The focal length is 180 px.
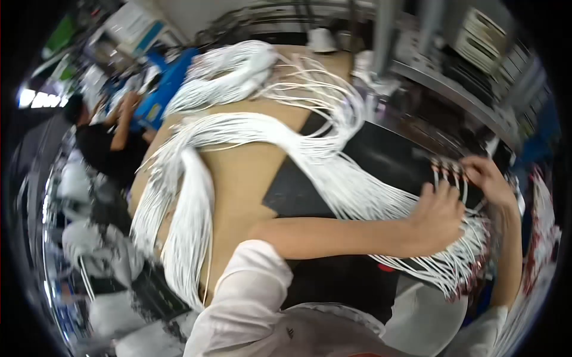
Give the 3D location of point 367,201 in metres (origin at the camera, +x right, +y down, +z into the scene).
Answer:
(0.136, 0.027, 0.294)

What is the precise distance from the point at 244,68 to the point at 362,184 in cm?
44.4

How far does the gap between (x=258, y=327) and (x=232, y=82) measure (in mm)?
550

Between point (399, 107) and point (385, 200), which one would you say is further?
point (399, 107)

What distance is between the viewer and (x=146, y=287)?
1578 millimetres

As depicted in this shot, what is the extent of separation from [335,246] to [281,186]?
168mm

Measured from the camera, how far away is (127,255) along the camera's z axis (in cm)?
133.0

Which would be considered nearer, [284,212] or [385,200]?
[385,200]

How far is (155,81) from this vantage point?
67.6 cm

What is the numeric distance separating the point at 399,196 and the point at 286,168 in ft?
0.759

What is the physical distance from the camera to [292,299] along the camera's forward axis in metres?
0.555

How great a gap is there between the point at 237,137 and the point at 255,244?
0.842 feet

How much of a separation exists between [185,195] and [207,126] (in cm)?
17.8

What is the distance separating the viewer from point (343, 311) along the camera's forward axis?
0.394m

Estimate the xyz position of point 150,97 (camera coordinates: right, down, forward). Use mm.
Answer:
(-716, -461, 672)

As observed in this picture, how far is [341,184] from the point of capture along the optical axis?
0.312 meters

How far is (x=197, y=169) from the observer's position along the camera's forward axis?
1.328 feet

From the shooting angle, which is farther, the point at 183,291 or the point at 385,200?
the point at 183,291

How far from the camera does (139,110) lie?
2.242 feet

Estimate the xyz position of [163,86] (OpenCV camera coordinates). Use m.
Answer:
(-0.616, -0.490, 0.650)

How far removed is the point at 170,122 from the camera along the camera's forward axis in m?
0.557
